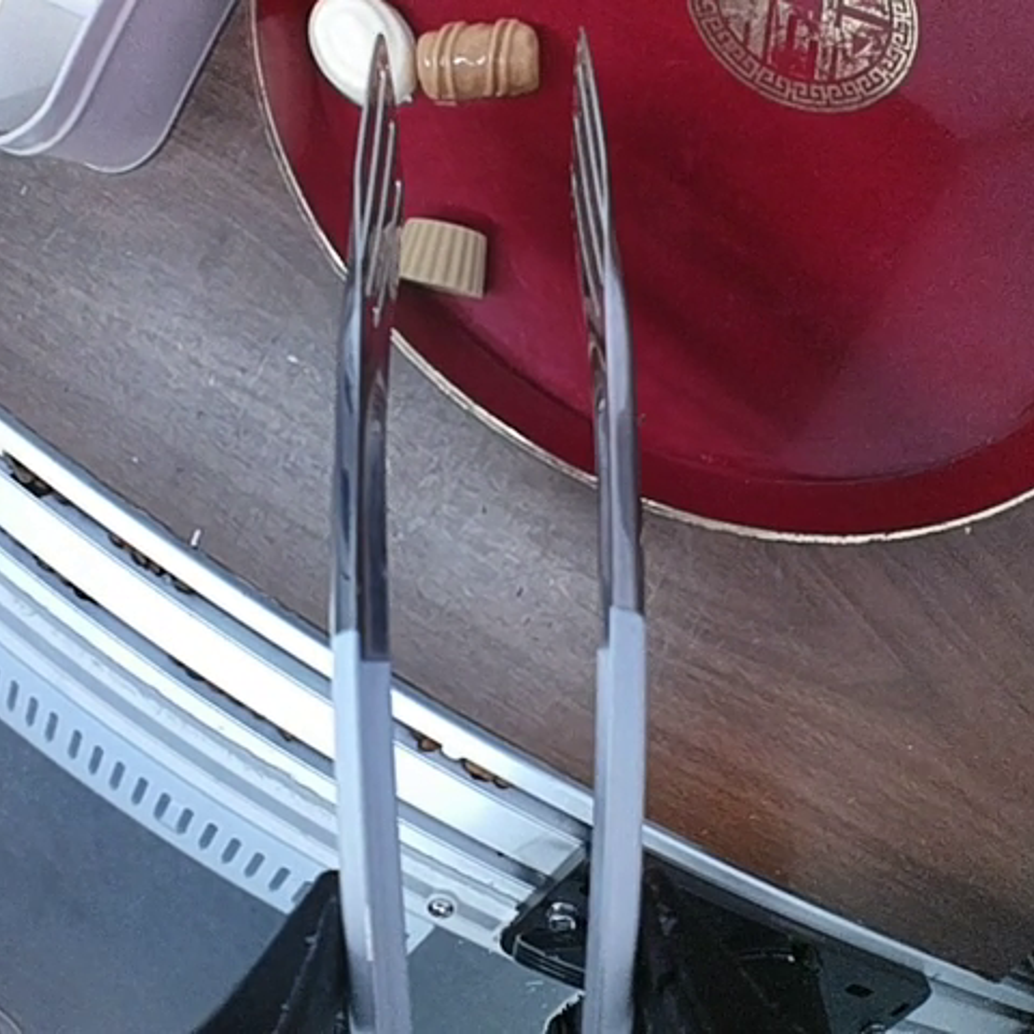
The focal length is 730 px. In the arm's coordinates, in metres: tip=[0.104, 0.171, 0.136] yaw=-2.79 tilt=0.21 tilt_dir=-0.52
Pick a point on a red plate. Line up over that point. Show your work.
Red plate: pixel (888, 205)
Going straight down, the gripper lands at: (548, 586)
Error right in the image ≈ 0.097 m
Error up in the image ≈ 0.114 m
Image right, in the arm's axes = (cos(yaw), sin(yaw)) = (cos(-2.79), sin(-2.79)) = (-0.939, -0.344)
Image up, in the arm's axes = (-sin(yaw), cos(yaw)) = (0.344, -0.939)
Move = error right × image right + error up × image up = 0.097 × (-0.939, -0.344) + 0.114 × (0.344, -0.939) = (-0.052, -0.140) m
Goal = tip + move = (0.104, 0.171) + (-0.052, -0.140) = (0.052, 0.031) m
Length of the move = √((-0.052)² + (-0.140)²) = 0.149 m
Lined up to begin with (within 0.02 m)? 0.149 ≥ 0.02, so no
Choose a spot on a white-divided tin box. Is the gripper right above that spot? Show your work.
White-divided tin box: pixel (78, 80)
Going straight down, the gripper lands at: (548, 586)
Error right in the image ≈ -0.110 m
Error up in the image ≈ 0.147 m
Image right, in the arm's axes = (cos(yaw), sin(yaw)) = (cos(-2.79), sin(-2.79)) = (-0.939, -0.344)
Image up, in the arm's axes = (-sin(yaw), cos(yaw)) = (0.344, -0.939)
Move = error right × image right + error up × image up = -0.110 × (-0.939, -0.344) + 0.147 × (0.344, -0.939) = (0.154, -0.100) m
Goal = tip + move = (0.104, 0.171) + (0.154, -0.100) = (0.258, 0.071) m
Length of the move = √(0.154² + (-0.100)²) = 0.184 m
Lined up (within 0.02 m)? 0.184 ≥ 0.02, so no
